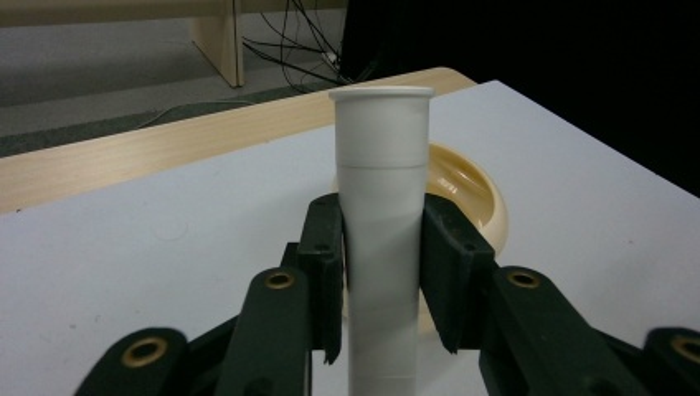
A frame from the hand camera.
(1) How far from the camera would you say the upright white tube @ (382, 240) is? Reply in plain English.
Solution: 84 mm from the camera.
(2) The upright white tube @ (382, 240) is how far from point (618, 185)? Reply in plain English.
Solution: Just about 450 mm.
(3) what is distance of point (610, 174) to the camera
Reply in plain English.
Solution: Maybe 428 mm.
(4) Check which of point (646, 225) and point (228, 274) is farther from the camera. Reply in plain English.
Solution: point (646, 225)
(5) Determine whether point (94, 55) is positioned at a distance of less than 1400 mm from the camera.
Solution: No
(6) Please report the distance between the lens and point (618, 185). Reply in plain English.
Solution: That's 414 mm.
